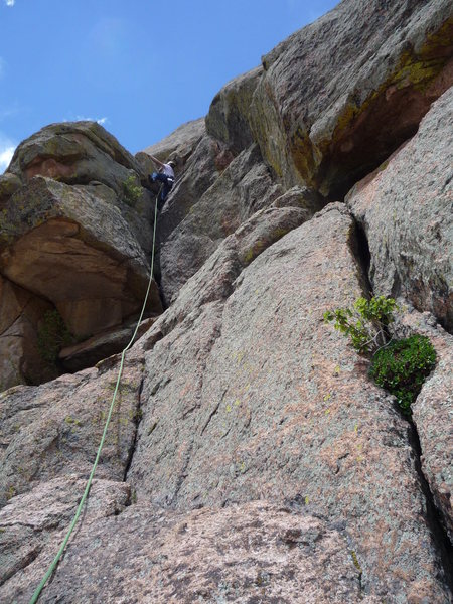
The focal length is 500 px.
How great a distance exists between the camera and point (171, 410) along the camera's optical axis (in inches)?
316

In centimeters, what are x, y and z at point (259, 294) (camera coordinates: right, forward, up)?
(56, 842, 13)

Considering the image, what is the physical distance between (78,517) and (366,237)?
230 inches

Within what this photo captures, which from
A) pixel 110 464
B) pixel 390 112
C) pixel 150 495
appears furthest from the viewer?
pixel 390 112

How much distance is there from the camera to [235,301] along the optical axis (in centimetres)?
929

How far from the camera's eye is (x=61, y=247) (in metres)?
14.9

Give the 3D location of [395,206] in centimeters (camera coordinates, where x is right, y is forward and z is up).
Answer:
(216, 636, 122)

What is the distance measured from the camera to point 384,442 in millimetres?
4289

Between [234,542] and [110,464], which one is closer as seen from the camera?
[234,542]

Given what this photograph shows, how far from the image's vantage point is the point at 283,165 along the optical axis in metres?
13.7

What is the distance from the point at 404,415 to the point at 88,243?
12.1 m

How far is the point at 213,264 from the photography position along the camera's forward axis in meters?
11.5

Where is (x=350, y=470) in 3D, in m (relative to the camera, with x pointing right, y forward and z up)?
(1.06, 4.23, -1.44)

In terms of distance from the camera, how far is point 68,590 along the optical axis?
197 inches

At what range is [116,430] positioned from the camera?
28.1 feet

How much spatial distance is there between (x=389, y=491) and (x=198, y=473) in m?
2.70

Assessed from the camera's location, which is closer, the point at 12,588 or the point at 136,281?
the point at 12,588

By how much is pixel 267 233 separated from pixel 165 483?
228 inches

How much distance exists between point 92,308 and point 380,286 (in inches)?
481

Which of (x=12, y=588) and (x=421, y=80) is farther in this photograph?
(x=421, y=80)

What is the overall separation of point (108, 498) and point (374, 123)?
331 inches

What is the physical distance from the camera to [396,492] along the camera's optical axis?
12.7 feet

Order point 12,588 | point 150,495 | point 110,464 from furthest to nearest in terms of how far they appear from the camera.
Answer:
1. point 110,464
2. point 150,495
3. point 12,588
